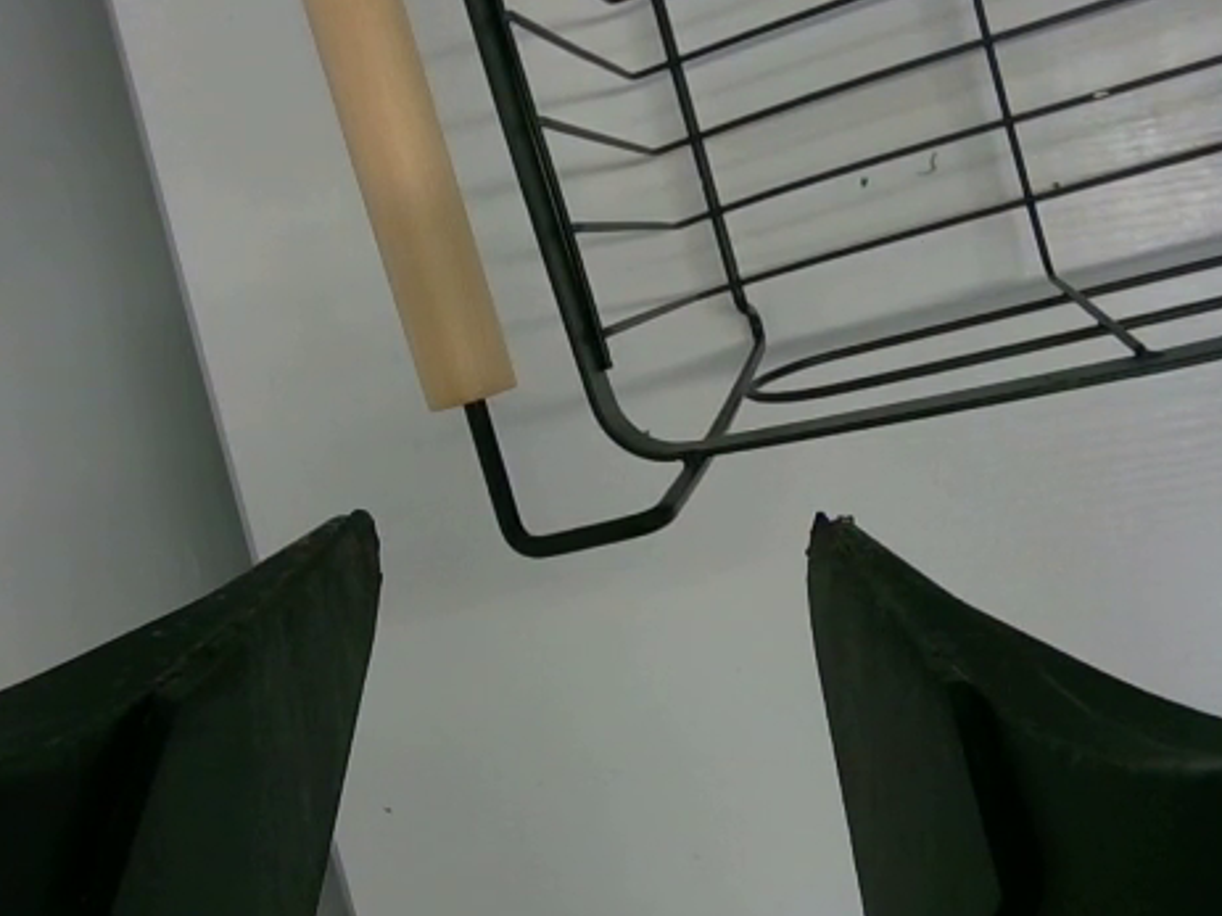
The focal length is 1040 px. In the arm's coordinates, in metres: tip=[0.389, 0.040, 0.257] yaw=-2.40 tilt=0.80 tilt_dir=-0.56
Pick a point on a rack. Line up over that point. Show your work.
Rack: pixel (922, 98)
Going straight down, the gripper lands at: (724, 438)
Offset right in the picture ≈ 0.046 m
Offset up in the picture ≈ 0.100 m
Picture right, in the arm's axes = (cos(yaw), sin(yaw)) = (cos(-2.40), sin(-2.40)) = (-0.737, -0.675)
Picture up, in the arm's axes = (-sin(yaw), cos(yaw)) = (0.675, -0.737)
Move = offset right × picture right + offset up × picture up = 0.046 × (-0.737, -0.675) + 0.100 × (0.675, -0.737) = (0.034, -0.105) m
Target = tip + move = (0.389, 0.040) + (0.034, -0.105) = (0.423, -0.065) m
Distance to move = √(0.034² + (-0.105)²) = 0.110 m
Already lined up (within 0.02 m)? 0.110 ≥ 0.02, so no
